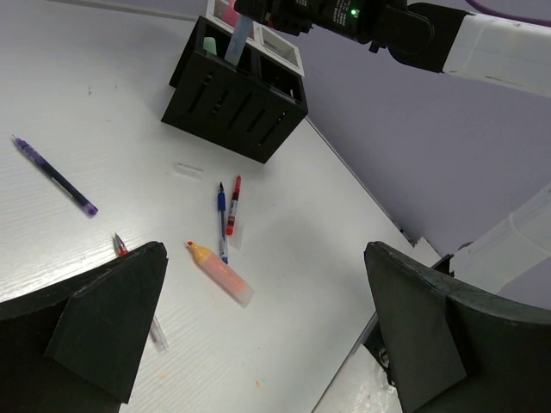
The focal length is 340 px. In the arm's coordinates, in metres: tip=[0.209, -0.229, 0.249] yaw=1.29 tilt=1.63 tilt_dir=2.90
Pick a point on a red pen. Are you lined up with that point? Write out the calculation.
Red pen: pixel (238, 180)
Spot straight below the gripper: (126, 385)
Offset right in the image ≈ 0.077 m
Offset up in the image ≈ 0.302 m
Image right, in the arm's axes = (cos(yaw), sin(yaw)) = (cos(1.29), sin(1.29)) = (0.277, 0.961)
Image up, in the arm's axes = (-sin(yaw), cos(yaw)) = (-0.961, 0.277)
Move = offset right · image right + offset up · image up = 0.077 · (0.277, 0.961) + 0.302 · (-0.961, 0.277) = (-0.269, 0.158) m
New position = tip + move = (0.209, -0.229) + (-0.269, 0.158) = (-0.060, -0.071) m
Length of the move = √((-0.269)² + 0.158²) = 0.312 m
Lined up (within 0.02 m)? 0.312 ≥ 0.02, so no
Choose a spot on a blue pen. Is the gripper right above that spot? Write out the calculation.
Blue pen: pixel (220, 189)
Spot straight below the gripper: (126, 385)
Offset right in the image ≈ 0.053 m
Offset up in the image ≈ 0.268 m
Image right, in the arm's axes = (cos(yaw), sin(yaw)) = (cos(1.29), sin(1.29)) = (0.277, 0.961)
Image up, in the arm's axes = (-sin(yaw), cos(yaw)) = (-0.961, 0.277)
Move = offset right · image right + offset up · image up = 0.053 · (0.277, 0.961) + 0.268 · (-0.961, 0.277) = (-0.243, 0.125) m
New position = tip + move = (0.209, -0.229) + (-0.243, 0.125) = (-0.034, -0.104) m
Length of the move = √((-0.243)² + 0.125²) = 0.273 m
Lined up (within 0.02 m)? 0.273 ≥ 0.02, so no
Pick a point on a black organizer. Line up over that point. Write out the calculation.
Black organizer: pixel (244, 107)
Spot straight below the gripper: (126, 385)
Offset right in the image ≈ 0.038 m
Offset up in the image ≈ 0.362 m
Image right, in the arm's axes = (cos(yaw), sin(yaw)) = (cos(1.29), sin(1.29)) = (0.277, 0.961)
Image up, in the arm's axes = (-sin(yaw), cos(yaw)) = (-0.961, 0.277)
Move = offset right · image right + offset up · image up = 0.038 · (0.277, 0.961) + 0.362 · (-0.961, 0.277) = (-0.337, 0.137) m
New position = tip + move = (0.209, -0.229) + (-0.337, 0.137) = (-0.128, -0.092) m
Length of the move = √((-0.337)² + 0.137²) = 0.364 m
Lined up to begin with (within 0.02 m)? 0.364 ≥ 0.02, so no
